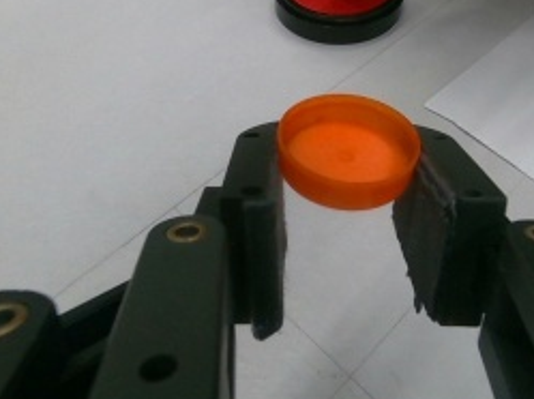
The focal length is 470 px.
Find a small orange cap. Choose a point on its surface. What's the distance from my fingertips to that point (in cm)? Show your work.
Where the fingertips would meet: pixel (329, 188), depth ≈ 10.8 cm
Small orange cap: pixel (348, 151), depth ≈ 10.5 cm
Forward = object depth - fingertip depth = 10.5 - 10.8 = -0.3 cm
Right of the fingertips ≈ 0.4 cm
Down from the fingertips ≈ -0.8 cm
Total distance = √(forward² + right² + down²) = √((-0.3)² + 0.4² + (-0.8)²) = 0.9 cm
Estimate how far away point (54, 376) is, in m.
0.062
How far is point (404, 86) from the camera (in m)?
0.220
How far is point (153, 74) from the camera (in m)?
0.225
